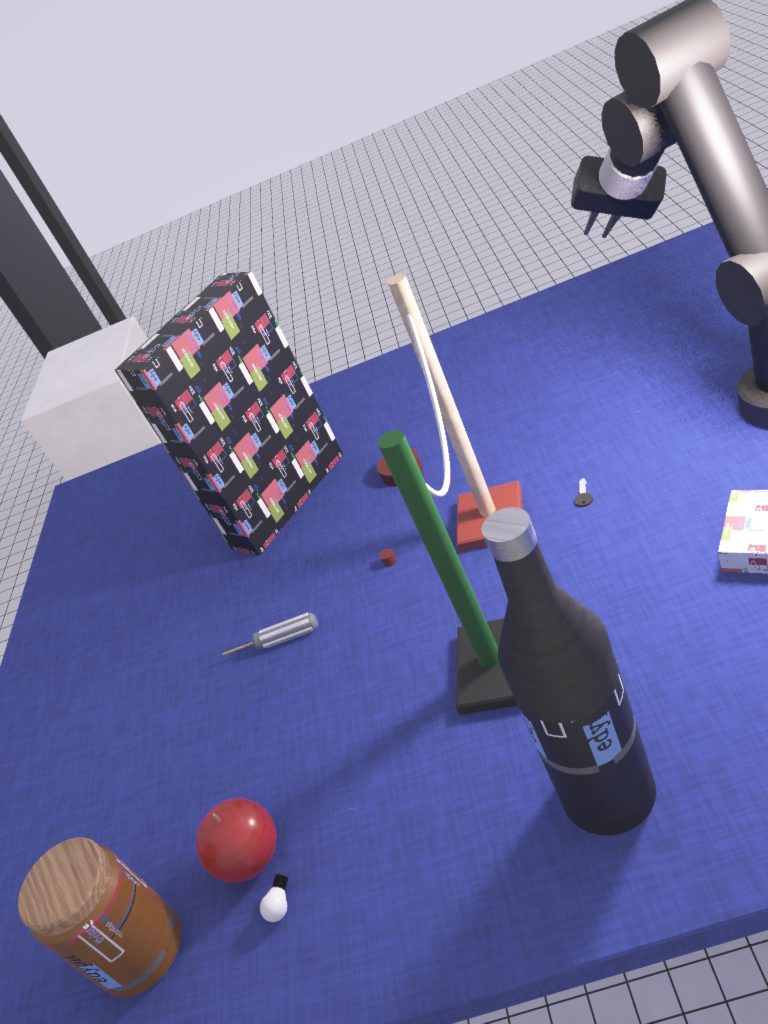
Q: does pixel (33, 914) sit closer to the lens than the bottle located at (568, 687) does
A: No
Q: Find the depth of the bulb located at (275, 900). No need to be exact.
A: Around 73 cm
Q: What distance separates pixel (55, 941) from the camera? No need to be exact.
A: Around 67 cm
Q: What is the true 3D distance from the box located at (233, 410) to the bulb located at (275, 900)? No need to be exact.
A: Around 56 cm
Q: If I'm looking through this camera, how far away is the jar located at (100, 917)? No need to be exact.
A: Around 68 cm
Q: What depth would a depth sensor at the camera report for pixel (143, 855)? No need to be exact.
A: Around 84 cm
